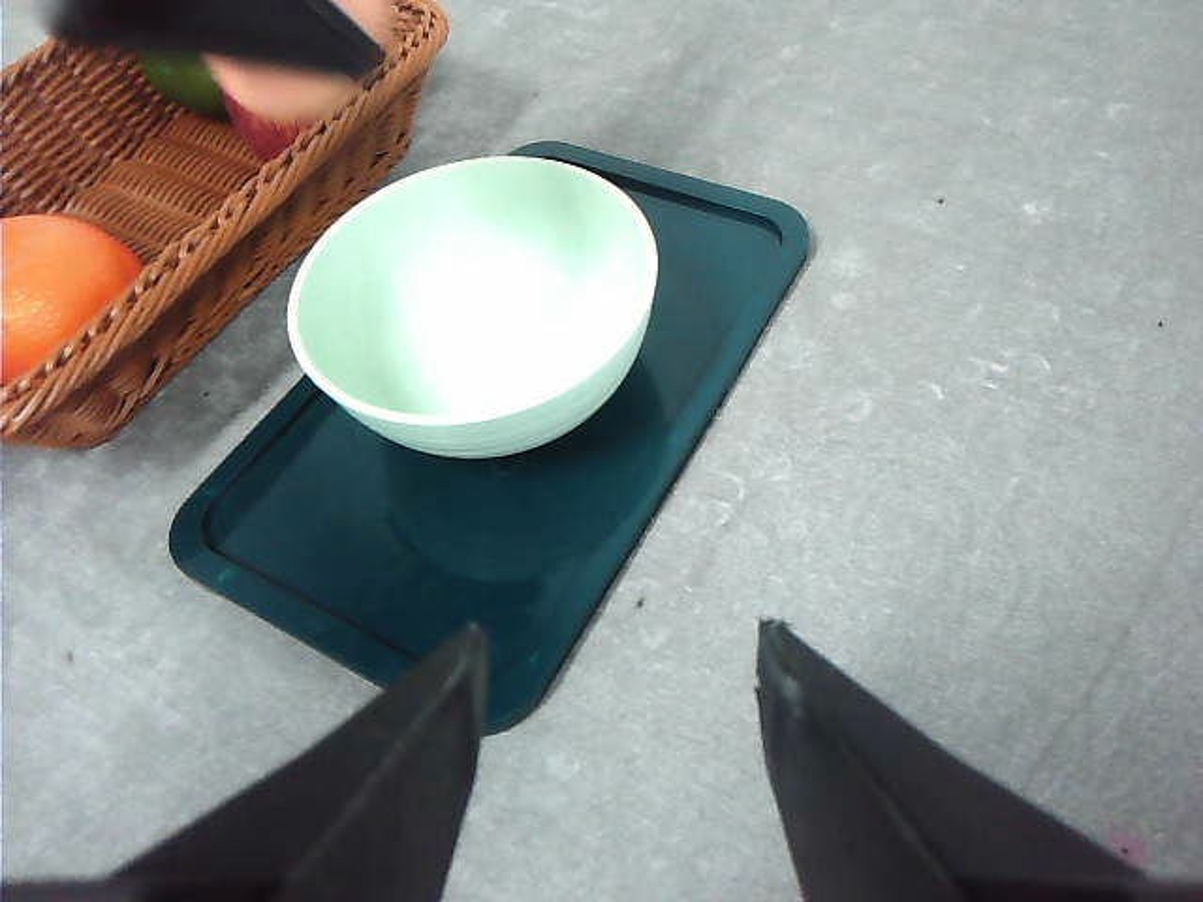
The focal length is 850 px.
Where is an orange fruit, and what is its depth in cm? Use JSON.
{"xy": [57, 282], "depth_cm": 32.5}
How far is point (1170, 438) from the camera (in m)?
0.312
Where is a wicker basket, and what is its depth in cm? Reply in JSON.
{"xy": [170, 181], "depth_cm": 44.7}
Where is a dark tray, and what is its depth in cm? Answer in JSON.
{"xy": [566, 545], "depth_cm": 30.7}
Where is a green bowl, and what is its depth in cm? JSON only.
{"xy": [472, 301], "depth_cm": 35.5}
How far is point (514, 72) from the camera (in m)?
0.481
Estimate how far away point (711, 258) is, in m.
0.381
